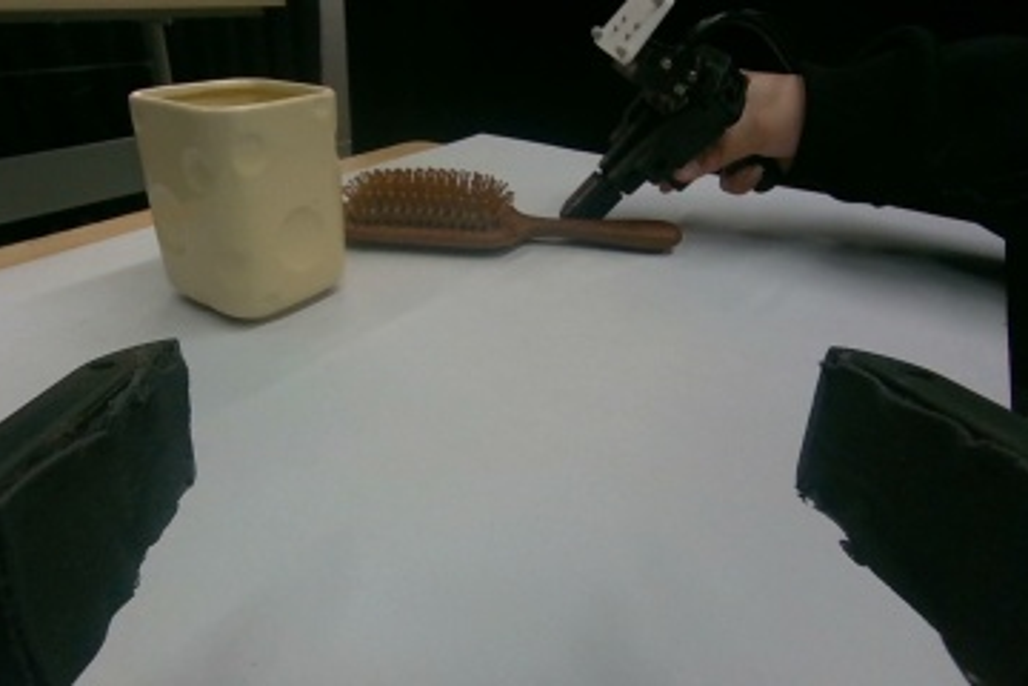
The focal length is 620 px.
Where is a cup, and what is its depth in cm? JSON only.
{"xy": [232, 135], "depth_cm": 27.6}
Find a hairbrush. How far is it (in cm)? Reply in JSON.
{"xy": [426, 207], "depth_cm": 40.1}
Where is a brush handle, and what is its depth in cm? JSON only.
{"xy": [635, 235], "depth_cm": 42.3}
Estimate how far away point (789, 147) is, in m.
0.41
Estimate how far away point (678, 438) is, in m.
0.25
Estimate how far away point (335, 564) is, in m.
0.20
